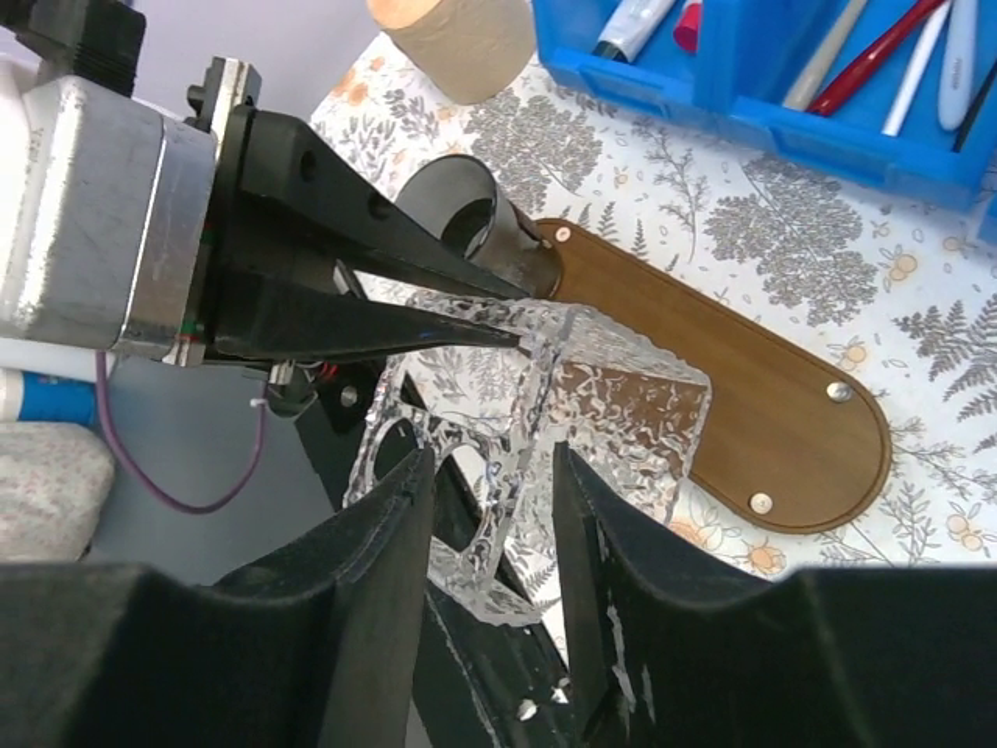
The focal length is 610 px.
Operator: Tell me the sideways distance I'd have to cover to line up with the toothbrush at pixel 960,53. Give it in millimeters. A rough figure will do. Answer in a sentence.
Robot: It comes to 267 mm right.
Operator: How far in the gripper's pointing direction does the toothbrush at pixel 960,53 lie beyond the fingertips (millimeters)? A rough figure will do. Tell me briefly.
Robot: 291 mm forward.
